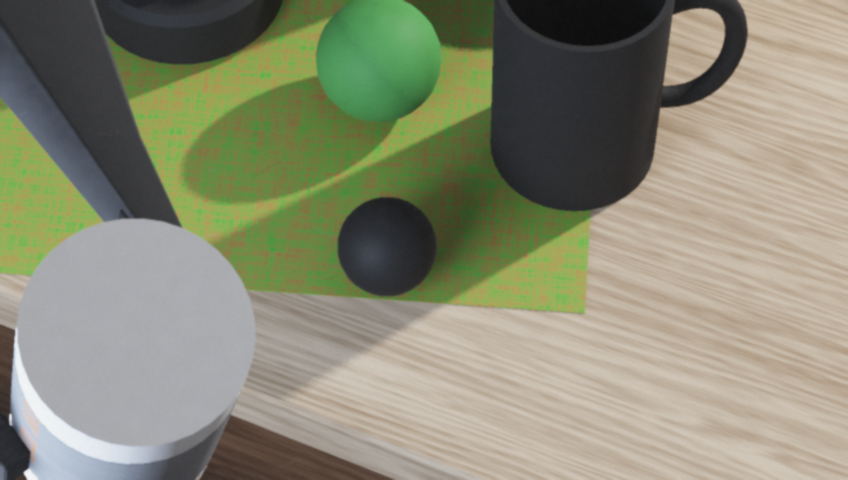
[request] What distance is there between the ball near (386, 246) and the bottle near (129, 354)?
[reply] Roughly 0.482 meters
[request] checking depth order, the mug near (590, 96) or the bottle near (129, 354) nearer the camera?
[reply] The bottle
[request] does the point at (654, 447) sit closer to the lens than the point at (97, 344) does
[reply] No
[request] For this image, determine the depth of the point at (98, 471).
[reply] Roughly 0.453 meters
